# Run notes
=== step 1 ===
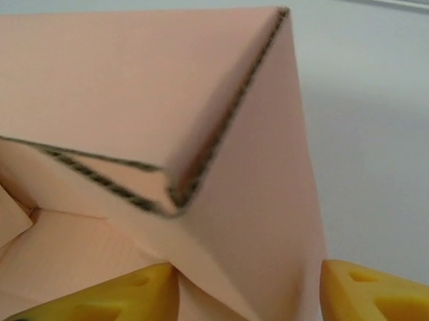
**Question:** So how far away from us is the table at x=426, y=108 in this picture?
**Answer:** 31.4cm

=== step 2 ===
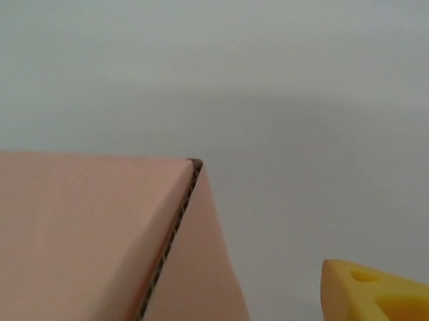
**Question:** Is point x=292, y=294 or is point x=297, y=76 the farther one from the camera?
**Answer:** point x=297, y=76

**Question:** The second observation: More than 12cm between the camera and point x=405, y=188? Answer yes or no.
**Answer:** yes

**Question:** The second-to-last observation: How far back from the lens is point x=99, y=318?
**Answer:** 7.6cm

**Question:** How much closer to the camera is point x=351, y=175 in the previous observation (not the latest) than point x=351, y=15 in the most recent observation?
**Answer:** 5.3cm

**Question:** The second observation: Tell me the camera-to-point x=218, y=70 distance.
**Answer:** 35.2cm

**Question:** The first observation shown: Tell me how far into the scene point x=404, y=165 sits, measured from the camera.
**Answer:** 28.7cm

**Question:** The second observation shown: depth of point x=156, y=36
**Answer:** 40.0cm

